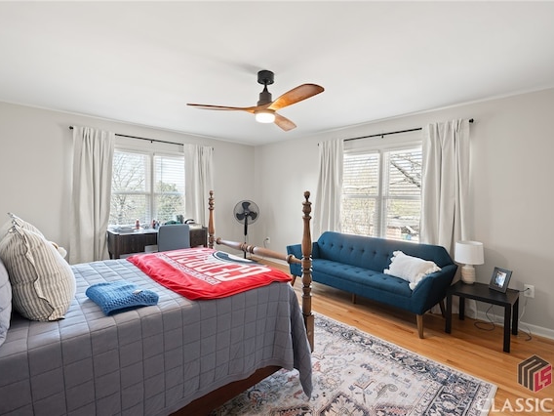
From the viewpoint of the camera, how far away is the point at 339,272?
3300 millimetres

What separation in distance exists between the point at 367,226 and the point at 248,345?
2804 mm

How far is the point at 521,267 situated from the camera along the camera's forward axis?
2706 millimetres

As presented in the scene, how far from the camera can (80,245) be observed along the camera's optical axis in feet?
12.2

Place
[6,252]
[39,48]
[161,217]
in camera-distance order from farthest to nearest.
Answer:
1. [161,217]
2. [39,48]
3. [6,252]

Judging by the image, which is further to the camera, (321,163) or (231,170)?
(231,170)

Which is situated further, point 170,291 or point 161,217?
point 161,217

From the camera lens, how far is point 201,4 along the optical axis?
5.13ft

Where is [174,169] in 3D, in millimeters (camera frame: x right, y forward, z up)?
(-1718, 4697, 645)

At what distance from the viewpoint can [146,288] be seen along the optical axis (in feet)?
5.91

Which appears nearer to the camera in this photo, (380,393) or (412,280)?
(380,393)

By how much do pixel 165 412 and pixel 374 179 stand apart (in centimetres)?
349

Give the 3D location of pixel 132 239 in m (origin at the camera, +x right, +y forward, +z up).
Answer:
(-1.95, 3.79, -0.43)

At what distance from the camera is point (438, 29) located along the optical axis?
5.66 feet

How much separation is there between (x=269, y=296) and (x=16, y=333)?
1.20 meters

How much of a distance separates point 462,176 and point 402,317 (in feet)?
5.59

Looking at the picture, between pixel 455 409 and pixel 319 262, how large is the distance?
7.07 feet

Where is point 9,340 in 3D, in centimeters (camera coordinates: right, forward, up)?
(-103, 110, -51)

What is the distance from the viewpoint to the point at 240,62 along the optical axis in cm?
221

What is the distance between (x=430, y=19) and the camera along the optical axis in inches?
64.0

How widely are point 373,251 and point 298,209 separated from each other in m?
1.72

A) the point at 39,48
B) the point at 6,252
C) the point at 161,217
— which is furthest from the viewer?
the point at 161,217

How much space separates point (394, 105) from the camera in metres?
3.15
